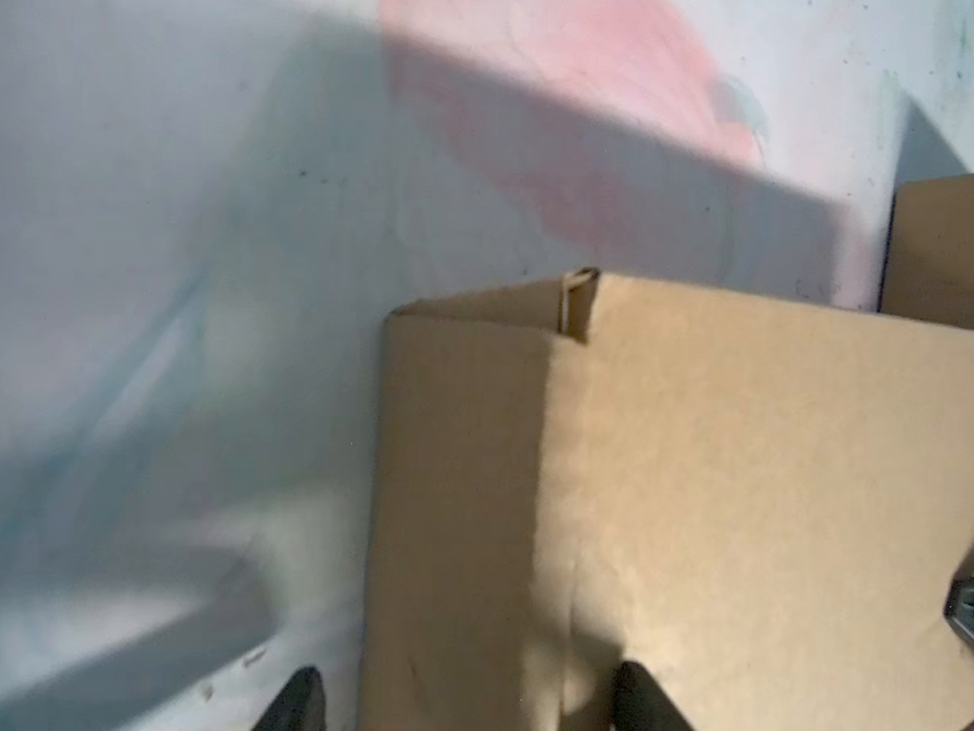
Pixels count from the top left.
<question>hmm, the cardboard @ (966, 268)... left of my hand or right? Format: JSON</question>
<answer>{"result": "right"}</answer>
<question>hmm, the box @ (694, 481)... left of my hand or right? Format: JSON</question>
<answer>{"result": "right"}</answer>
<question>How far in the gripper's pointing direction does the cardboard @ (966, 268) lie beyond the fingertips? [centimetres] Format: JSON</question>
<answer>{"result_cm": 23.9}</answer>
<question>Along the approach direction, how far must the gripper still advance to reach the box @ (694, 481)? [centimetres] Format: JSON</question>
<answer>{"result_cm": 2.6}</answer>
